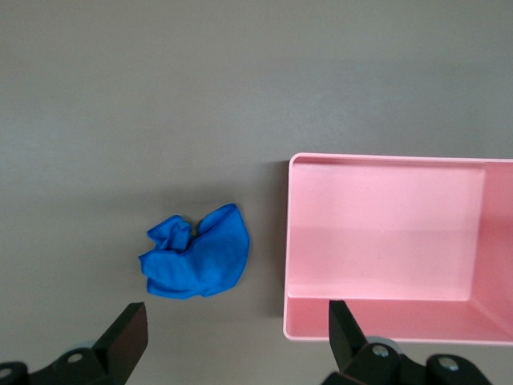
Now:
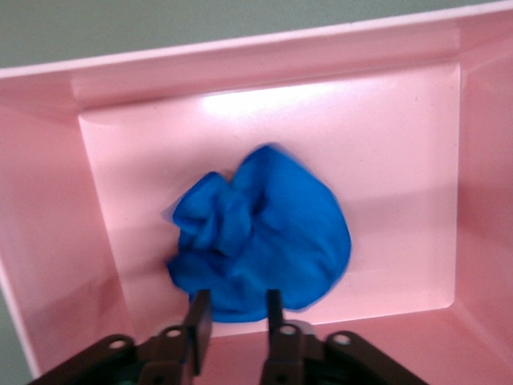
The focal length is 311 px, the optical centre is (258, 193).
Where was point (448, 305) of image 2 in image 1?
[466, 299]
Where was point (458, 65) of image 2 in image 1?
[484, 170]
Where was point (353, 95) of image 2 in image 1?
[430, 176]
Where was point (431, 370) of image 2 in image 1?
[458, 325]
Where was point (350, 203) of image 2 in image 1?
[419, 231]
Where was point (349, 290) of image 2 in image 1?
[411, 282]
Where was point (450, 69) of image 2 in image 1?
[479, 171]
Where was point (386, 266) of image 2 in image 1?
[434, 271]
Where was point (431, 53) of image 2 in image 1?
[472, 164]
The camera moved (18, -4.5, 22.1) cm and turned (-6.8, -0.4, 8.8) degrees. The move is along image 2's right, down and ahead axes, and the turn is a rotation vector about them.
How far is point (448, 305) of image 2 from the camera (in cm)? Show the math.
Match in image 1: (466, 299)
Lens distortion: small
Corrected for the turn = (466, 299) rotated by (6.8, 0.4, -8.8) degrees = (474, 228)
Parallax in y = 228 - 305 = -77 px
Pixels from centre = 228 - 193 = 35 px
Depth = (focal length * move down - pixels from centre * move ahead) / parallax = (311 * (-4.5) - 35 * 22.1) / (-77) = (-1399.5 - 773.5) / (-77) = -2173 / (-77) = 28.2 cm
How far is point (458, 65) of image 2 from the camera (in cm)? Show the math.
Match in image 1: (484, 170)
Lens distortion: small
Corrected for the turn = (484, 170) rotated by (6.8, 0.4, -8.8) degrees = (483, 97)
Parallax in y = 97 - 65 = 32 px
Pixels from centre = 97 - 193 = -96 px
Depth = (focal length * move down - pixels from centre * move ahead) / parallax = (311 * (-4.5) - (-96) * 22.1) / 32 = (-1399.5 - (-2121.6)) / 32 = 722.1 / 32 = 22.6 cm
